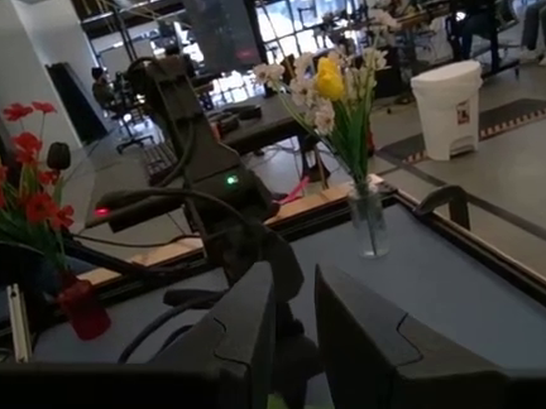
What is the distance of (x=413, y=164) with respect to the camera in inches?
126.21

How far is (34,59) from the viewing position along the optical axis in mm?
5020

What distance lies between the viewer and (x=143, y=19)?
4.97 metres

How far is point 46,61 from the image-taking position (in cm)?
502.5

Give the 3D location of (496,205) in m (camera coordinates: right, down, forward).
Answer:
(1.275, 0.005, 2.394)

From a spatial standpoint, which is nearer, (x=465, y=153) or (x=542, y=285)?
(x=542, y=285)

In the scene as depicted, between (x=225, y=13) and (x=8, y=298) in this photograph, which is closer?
(x=8, y=298)

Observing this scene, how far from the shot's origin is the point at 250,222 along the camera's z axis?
0.41 metres

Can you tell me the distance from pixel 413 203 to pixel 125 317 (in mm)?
573

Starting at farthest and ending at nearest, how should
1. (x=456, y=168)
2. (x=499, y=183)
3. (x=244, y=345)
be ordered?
(x=456, y=168) → (x=499, y=183) → (x=244, y=345)

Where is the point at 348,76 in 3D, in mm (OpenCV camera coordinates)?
(101, -174, 563)

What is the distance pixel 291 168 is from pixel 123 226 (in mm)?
2464

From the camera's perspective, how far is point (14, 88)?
198.66 inches

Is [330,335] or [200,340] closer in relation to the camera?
[200,340]

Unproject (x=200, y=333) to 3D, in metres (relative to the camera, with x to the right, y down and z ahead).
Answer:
(-0.012, 0.021, 0.067)

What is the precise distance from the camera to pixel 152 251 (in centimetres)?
91.5

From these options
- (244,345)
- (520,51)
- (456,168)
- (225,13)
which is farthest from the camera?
(520,51)

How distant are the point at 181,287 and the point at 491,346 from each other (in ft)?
1.68

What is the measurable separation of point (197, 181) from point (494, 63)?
501.3 cm

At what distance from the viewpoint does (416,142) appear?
3593 mm

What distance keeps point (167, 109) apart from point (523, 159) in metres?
2.94

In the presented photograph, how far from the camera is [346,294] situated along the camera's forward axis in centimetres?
8.4

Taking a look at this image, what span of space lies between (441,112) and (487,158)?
45.6 cm
